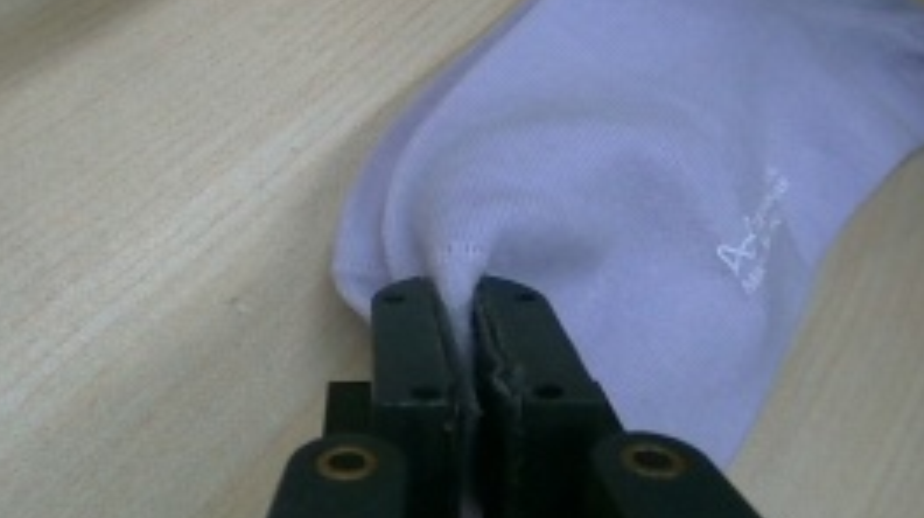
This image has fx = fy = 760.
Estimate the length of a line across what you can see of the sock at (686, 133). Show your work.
Physical size ≈ 8.4 cm
Edges: (515, 15), (834, 236)
Apparent size = √((834 − 515)² + (236 − 15)²) = 388 px
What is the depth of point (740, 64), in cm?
17.0
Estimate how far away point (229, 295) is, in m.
0.122
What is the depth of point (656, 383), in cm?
11.8
